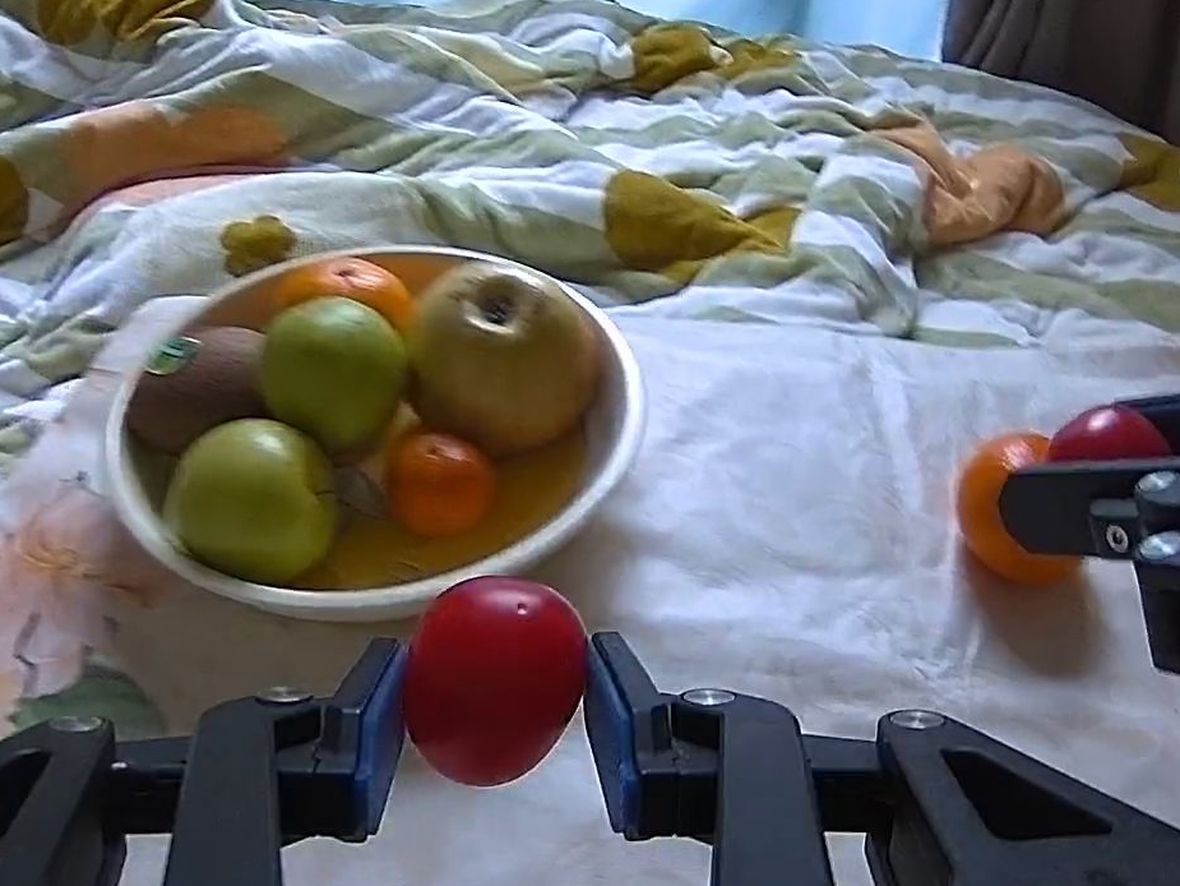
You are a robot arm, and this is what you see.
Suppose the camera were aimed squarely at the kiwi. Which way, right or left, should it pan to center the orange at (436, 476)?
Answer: Right
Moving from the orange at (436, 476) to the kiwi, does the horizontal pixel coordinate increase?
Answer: No
